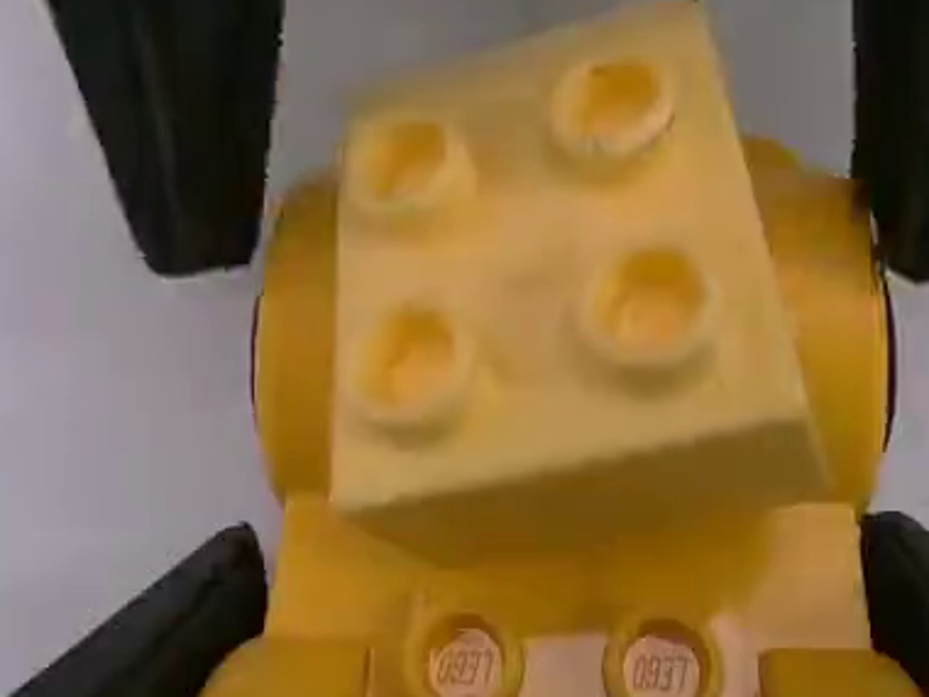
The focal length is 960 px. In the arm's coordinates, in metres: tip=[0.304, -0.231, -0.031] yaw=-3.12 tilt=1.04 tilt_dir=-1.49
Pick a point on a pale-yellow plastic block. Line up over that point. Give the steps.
Pale-yellow plastic block: pixel (568, 365)
Going straight down, the gripper lands at: (563, 573)
Gap right in the image: about 0.003 m
Gap up in the image: about 0.003 m
Image right, in the arm's axes = (cos(yaw), sin(yaw)) = (cos(-3.12), sin(-3.12)) = (-1.000, -0.022)
Image up, in the arm's axes = (-sin(yaw), cos(yaw)) = (0.022, -1.000)
Move = gap right * image right + gap up * image up = 0.003 * (-1.000, -0.022) + 0.003 * (0.022, -1.000) = (-0.003, -0.003) m
Goal = tip + move = (0.304, -0.231) + (-0.003, -0.003) = (0.301, -0.234) m
Distance to move = sqrt((-0.003)^2 + (-0.003)^2) = 0.004 m
Lined up already (within 0.02 m)? 0.004 < 0.02, so yes
